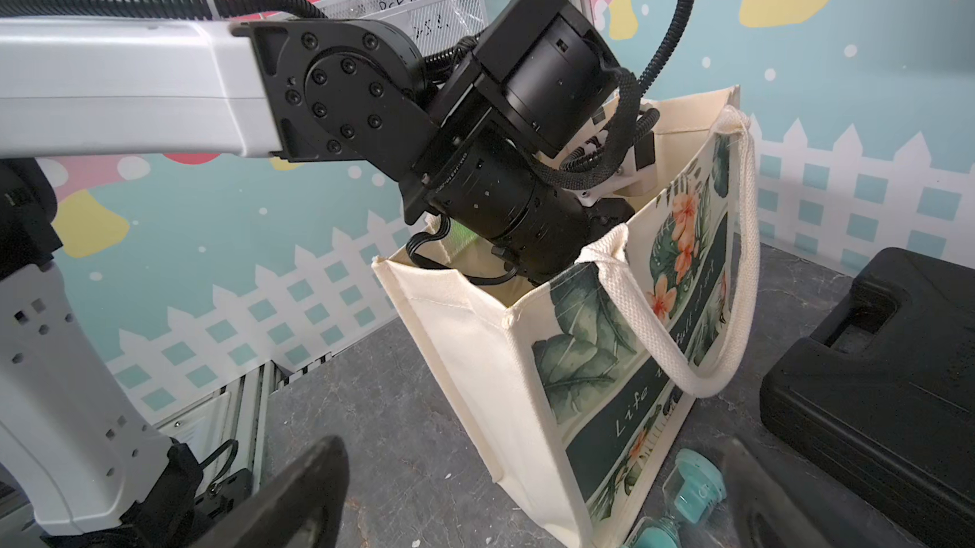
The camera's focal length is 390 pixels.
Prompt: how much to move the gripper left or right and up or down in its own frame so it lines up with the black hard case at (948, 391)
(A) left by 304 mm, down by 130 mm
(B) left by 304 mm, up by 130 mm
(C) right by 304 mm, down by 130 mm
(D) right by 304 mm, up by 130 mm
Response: C

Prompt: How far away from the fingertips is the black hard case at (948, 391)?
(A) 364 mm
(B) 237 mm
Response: A

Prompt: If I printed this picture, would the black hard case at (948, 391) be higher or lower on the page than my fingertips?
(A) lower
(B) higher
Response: B

